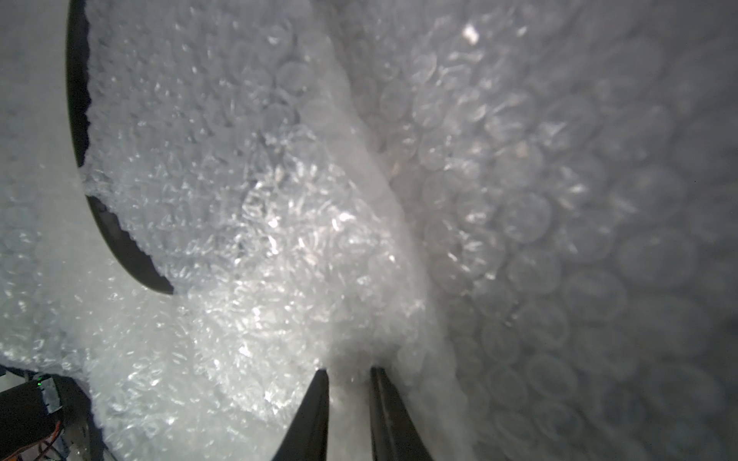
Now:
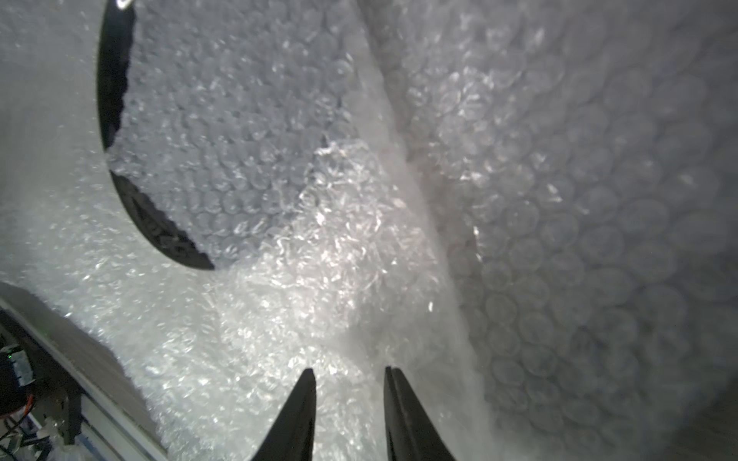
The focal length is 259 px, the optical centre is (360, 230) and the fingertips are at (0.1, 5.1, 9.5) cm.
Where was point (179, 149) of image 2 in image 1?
[134, 162]
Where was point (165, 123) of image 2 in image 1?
[120, 135]
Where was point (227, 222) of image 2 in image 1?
[180, 241]
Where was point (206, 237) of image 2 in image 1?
[163, 259]
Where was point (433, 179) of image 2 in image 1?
[411, 172]
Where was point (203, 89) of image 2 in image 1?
[151, 91]
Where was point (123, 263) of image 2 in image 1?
[104, 288]
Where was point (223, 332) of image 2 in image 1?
[197, 361]
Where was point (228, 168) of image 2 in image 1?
[175, 178]
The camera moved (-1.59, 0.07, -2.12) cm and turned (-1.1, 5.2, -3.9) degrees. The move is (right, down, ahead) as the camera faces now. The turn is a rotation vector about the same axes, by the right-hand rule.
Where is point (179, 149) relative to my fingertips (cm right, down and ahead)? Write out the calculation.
Match in image 1: (134, 162)
Lens distortion: small
Corrected for the turn = (134, 162) rotated by (1.1, -5.2, 3.9) degrees = (93, 133)
Shift in x = 93 - 179 = -86 px
Pixels from centre = 93 - 360 = -267 px
Depth = (focal length * move right - pixels from centre * move ahead) / shift = (259 * (-1.59) - (-267) * (-2.12)) / (-86) = (-411.81 - 566.04) / (-86) = -977.85 / (-86) = 11.4 cm
Right of the camera ≈ -8.0 cm
Down from the camera ≈ -3.3 cm
From the fingertips = (right, down, depth) - fingertips = (-8.0, -3.3, 11.4) - (0.1, 5.1, 9.5) = (-8.1, -8.4, 1.9) cm
Between the fingers? no
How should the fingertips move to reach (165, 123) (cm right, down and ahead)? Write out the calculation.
Match in image 1: (120, 135)
Lens distortion: small
Corrected for the turn = (120, 135) rotated by (1.1, -5.2, 3.9) degrees = (78, 101)
Shift in x = 78 - 165 = -87 px
Pixels from centre = 78 - 360 = -282 px
Depth = (focal length * move right - pixels from centre * move ahead) / shift = (259 * (-1.59) - (-282) * (-2.12)) / (-87) = (-411.81 - 597.84) / (-87) = -1009.65 / (-87) = 11.6 cm
Right of the camera ≈ -8.8 cm
Down from the camera ≈ -4.5 cm
From the fingertips = (right, down, depth) - fingertips = (-8.8, -4.5, 11.6) - (0.1, 5.1, 9.5) = (-8.9, -9.6, 2.1) cm
Between the fingers? no
